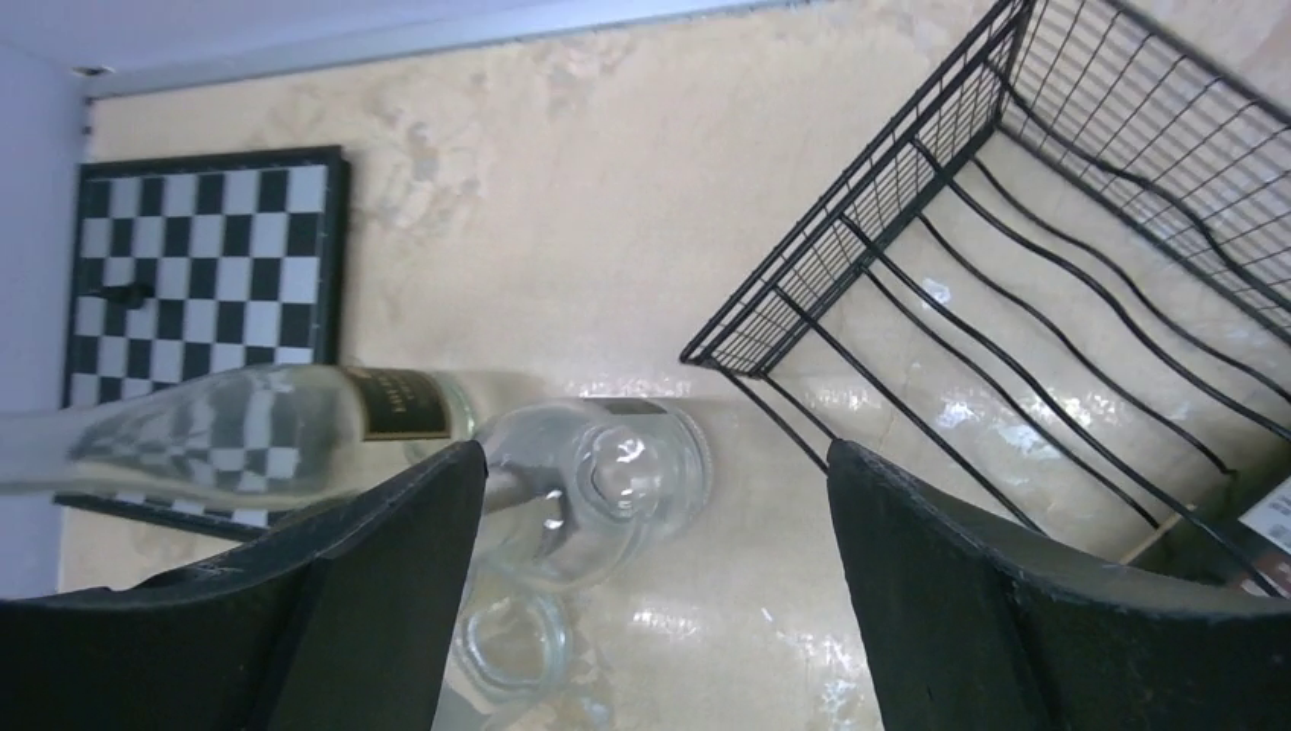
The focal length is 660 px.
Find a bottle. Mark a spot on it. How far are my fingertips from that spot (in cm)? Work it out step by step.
Where the fingertips would meet: pixel (649, 492), depth ≈ 14.8 cm
Bottle: pixel (276, 437), depth ≈ 32.8 cm
Ahead = object depth - fingertip depth = 32.8 - 14.8 = 18.0 cm
Right of the fingertips ≈ -18.9 cm
Down from the fingertips ≈ 0.5 cm
Distance = sqrt(ahead^2 + right^2 + down^2) = sqrt(18.0^2 + (-18.9)^2 + 0.5^2) = 26.1 cm
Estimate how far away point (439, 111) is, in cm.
49.9
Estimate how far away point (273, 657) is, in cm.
6.8
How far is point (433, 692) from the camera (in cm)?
11.6
